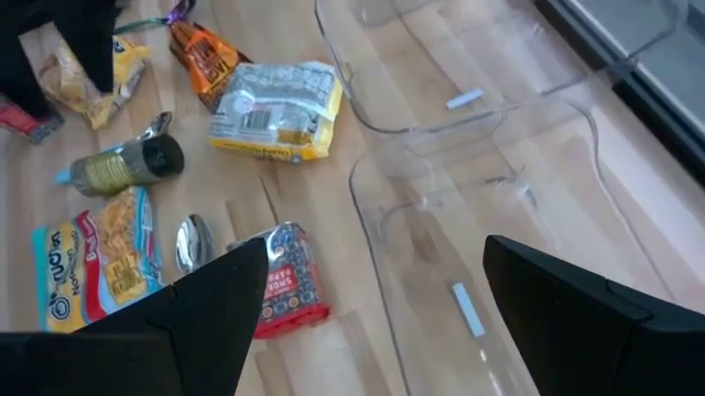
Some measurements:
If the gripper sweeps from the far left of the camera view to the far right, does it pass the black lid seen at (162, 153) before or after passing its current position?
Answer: Before.
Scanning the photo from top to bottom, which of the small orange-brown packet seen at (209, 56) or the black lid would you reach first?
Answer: The small orange-brown packet.
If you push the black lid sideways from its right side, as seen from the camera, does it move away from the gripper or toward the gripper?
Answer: Away from the gripper.
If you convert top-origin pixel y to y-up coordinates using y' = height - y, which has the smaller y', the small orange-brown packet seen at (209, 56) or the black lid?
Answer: The black lid.
